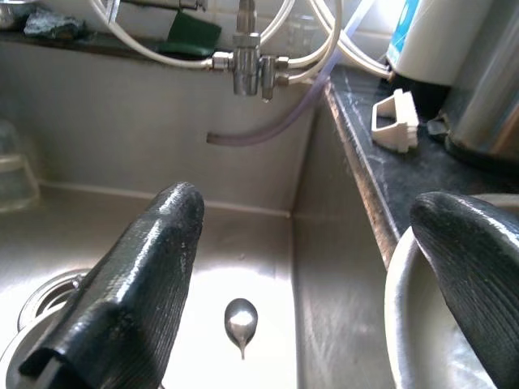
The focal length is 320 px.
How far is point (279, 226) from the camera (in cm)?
52.1
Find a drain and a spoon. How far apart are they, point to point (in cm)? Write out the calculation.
Drain: pixel (53, 293), depth ≈ 39.5 cm
Spoon: pixel (240, 311), depth ≈ 39.7 cm
Gap in the image plane ≈ 23.3 cm
Depth gap = 39.7 − 39.5 = 0.2 cm
Distance = √(gap in the image plane² + depth gap²) = √(23.3² + 0.2²) = 23.3 cm
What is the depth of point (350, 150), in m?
0.266
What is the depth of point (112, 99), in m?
0.446
